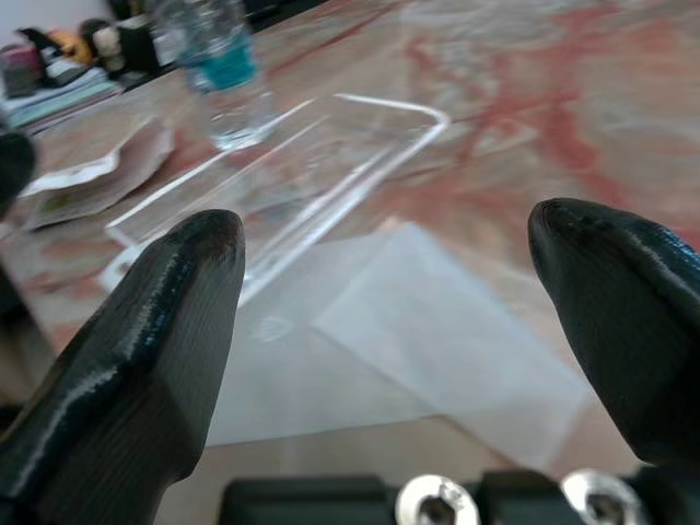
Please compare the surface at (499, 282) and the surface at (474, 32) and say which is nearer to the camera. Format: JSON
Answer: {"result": "surface at (499, 282)"}
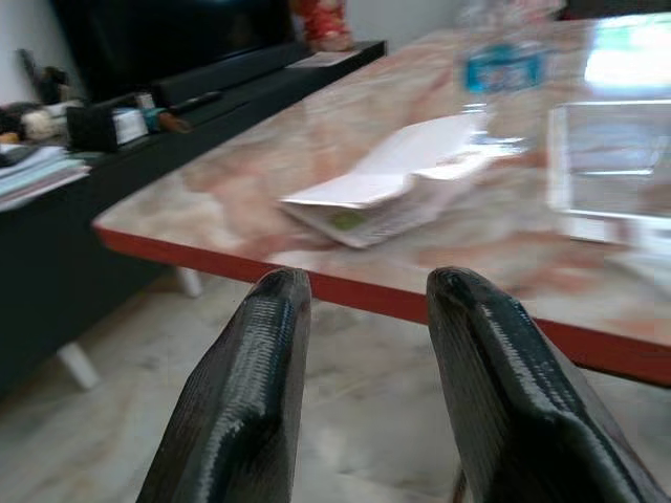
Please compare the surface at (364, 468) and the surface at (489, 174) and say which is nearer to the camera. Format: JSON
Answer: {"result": "surface at (489, 174)"}
